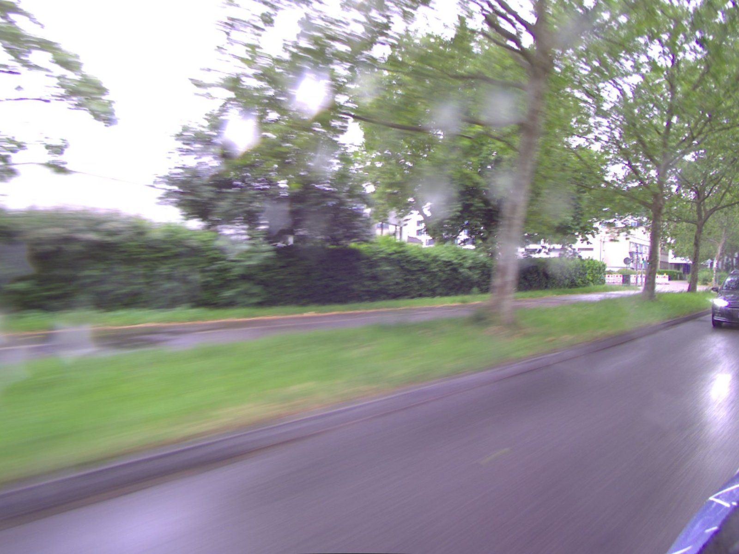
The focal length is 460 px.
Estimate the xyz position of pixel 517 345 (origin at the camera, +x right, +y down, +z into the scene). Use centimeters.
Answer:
(267, 118, 835)

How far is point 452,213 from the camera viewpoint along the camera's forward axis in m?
27.3

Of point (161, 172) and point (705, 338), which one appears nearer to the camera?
point (705, 338)

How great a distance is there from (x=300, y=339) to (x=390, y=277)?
13104 millimetres

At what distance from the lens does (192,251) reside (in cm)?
1455

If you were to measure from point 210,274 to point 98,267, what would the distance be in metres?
3.32

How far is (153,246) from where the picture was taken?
44.1ft

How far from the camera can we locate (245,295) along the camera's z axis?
1524 cm

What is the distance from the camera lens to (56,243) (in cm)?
1130

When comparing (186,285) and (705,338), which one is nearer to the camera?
(705,338)

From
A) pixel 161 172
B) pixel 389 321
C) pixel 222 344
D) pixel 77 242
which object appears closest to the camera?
pixel 222 344

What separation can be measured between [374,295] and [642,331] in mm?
11297

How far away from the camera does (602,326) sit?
448 inches

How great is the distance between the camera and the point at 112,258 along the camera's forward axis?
42.0ft

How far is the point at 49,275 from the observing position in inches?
456

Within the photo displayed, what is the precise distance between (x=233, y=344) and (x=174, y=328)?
316 cm

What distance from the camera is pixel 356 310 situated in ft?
50.3

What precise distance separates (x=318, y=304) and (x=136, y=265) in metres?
5.67

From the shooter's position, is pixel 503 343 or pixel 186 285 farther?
pixel 186 285

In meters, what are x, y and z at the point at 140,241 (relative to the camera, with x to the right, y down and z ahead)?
(-6.74, -1.00, 13.26)

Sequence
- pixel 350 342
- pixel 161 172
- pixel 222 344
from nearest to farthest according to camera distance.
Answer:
pixel 222 344 < pixel 350 342 < pixel 161 172

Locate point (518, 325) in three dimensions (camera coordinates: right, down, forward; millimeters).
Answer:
(3339, 1045, 10372)

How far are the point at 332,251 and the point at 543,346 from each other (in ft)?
38.6
